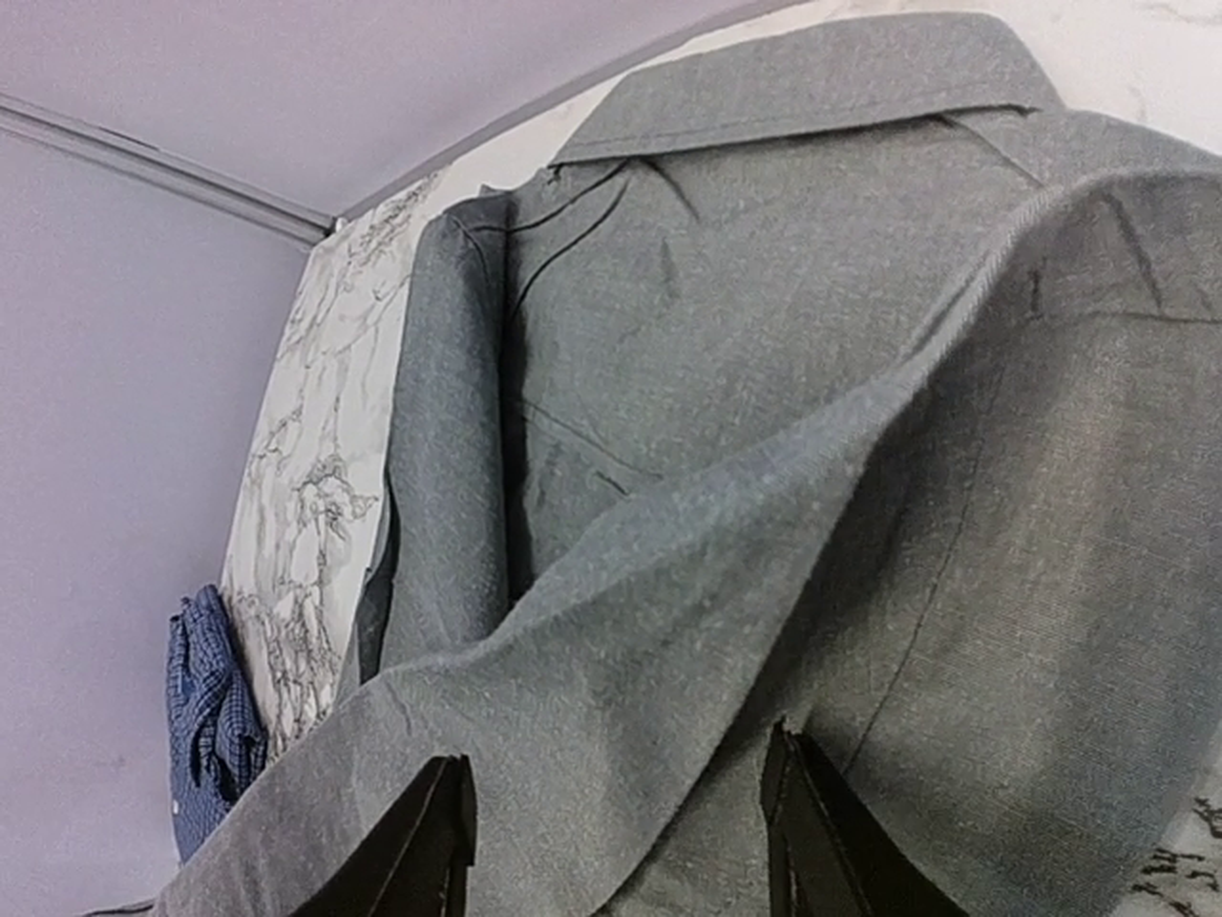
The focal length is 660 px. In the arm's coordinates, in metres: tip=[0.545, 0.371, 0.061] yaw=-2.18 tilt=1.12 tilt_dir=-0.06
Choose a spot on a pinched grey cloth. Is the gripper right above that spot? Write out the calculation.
Pinched grey cloth: pixel (718, 386)
Spot straight below the gripper: (730, 772)
Error right in the picture ≈ 0.011 m
Error up in the picture ≈ 0.075 m
Picture right, in the arm's axes = (cos(yaw), sin(yaw)) = (cos(-2.18), sin(-2.18)) = (-0.572, -0.820)
Picture up, in the arm's axes = (-sin(yaw), cos(yaw)) = (0.820, -0.572)
Move = error right * picture right + error up * picture up = 0.011 * (-0.572, -0.820) + 0.075 * (0.820, -0.572) = (0.055, -0.052) m
New position = tip + move = (0.545, 0.371) + (0.055, -0.052) = (0.600, 0.319) m
Distance to move = sqrt(0.055^2 + (-0.052)^2) = 0.076 m
Lined up (within 0.02 m)? 0.076 >= 0.02, so no
